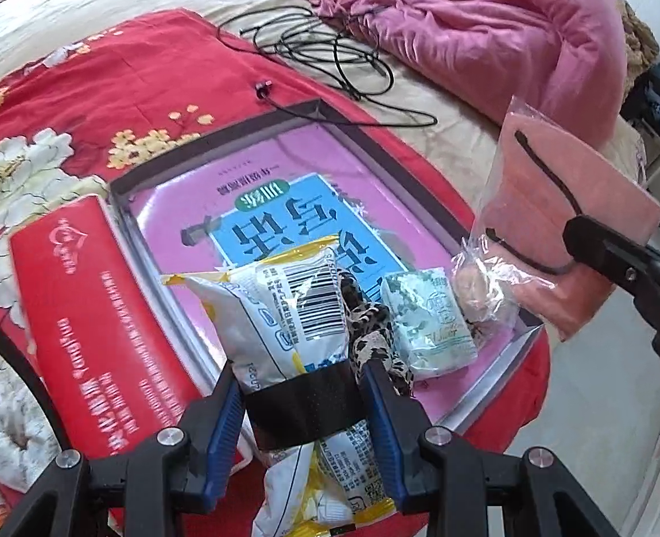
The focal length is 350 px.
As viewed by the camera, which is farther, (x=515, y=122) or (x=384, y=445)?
(x=515, y=122)

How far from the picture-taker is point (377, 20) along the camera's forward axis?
0.465 metres

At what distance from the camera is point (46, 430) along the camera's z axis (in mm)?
129

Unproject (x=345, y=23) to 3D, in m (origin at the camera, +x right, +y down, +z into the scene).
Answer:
(0.035, -0.434, 0.517)

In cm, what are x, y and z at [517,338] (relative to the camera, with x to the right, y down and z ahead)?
(15.8, 5.7, 26.2)

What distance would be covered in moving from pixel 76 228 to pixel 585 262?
0.840ft

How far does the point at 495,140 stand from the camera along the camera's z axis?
42.6 cm

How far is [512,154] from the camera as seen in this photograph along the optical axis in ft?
0.515

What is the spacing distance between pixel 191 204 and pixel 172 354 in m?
0.164

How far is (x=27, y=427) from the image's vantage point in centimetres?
13.3

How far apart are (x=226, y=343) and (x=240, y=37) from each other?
550 millimetres

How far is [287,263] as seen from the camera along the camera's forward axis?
4.29 inches

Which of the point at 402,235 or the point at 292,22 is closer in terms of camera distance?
the point at 402,235

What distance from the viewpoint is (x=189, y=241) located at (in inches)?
10.24

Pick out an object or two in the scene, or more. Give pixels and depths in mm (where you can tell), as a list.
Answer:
- leopard-print scrunchie (370, 331): 192 mm
- pale green packet (427, 325): 235 mm
- crinkled clear wrapper (482, 279)
- shallow tray (172, 176): 281 mm
- white snack packet (295, 331): 99 mm

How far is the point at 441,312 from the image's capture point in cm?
24.0

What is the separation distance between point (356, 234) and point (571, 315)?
18.5cm
